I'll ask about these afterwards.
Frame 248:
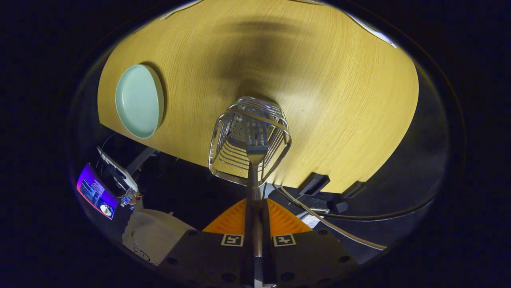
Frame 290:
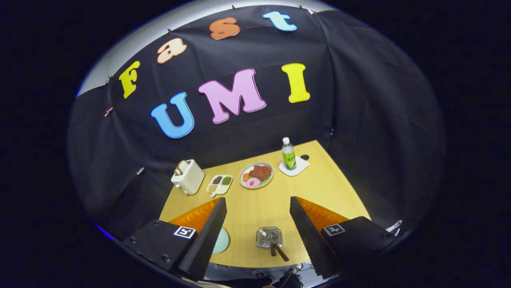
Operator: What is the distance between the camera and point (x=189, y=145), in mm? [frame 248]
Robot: 259
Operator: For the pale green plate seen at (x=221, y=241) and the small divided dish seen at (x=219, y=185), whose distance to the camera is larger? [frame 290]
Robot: small divided dish
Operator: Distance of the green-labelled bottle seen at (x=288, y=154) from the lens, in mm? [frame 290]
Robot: 625
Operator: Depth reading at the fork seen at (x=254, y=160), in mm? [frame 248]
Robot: 153
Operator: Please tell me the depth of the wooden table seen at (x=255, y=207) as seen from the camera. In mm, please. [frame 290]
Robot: 559
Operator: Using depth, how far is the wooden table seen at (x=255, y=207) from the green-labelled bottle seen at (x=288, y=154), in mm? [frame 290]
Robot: 332
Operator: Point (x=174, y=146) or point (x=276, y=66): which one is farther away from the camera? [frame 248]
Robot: point (x=174, y=146)
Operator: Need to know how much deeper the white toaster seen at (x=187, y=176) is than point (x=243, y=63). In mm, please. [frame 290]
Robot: 103
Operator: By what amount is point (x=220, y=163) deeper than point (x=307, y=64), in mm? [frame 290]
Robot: 383
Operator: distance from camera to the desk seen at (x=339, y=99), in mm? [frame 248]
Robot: 174
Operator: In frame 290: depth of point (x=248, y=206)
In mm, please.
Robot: 575
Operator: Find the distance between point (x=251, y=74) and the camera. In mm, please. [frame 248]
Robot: 166
